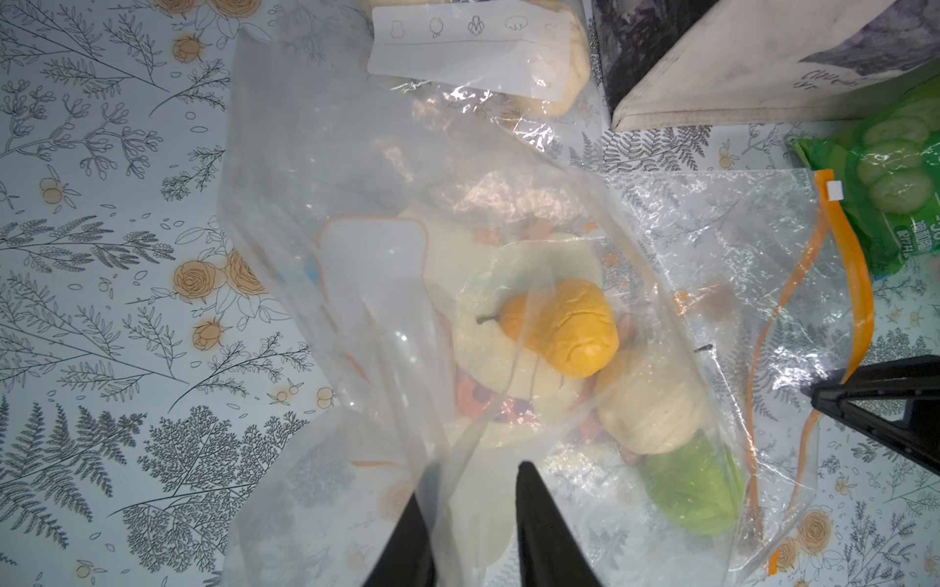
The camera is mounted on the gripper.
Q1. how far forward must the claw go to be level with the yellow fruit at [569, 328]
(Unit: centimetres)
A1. In the pointing direction, the distance still to close between the jaws and the yellow fruit at [569, 328] is 12.4 centimetres.

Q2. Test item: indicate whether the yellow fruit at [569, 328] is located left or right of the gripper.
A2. Relative to the gripper, the yellow fruit at [569, 328] is on the right.

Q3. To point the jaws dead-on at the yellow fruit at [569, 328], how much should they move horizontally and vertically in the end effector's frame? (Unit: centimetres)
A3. The alignment correction needed for the yellow fruit at [569, 328] in the gripper frame is 6.3 centimetres to the right and 3.3 centimetres down.

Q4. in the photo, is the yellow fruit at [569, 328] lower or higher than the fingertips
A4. The yellow fruit at [569, 328] is higher in the photo.

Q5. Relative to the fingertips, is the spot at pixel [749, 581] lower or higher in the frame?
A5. The spot at pixel [749, 581] is lower in the frame.

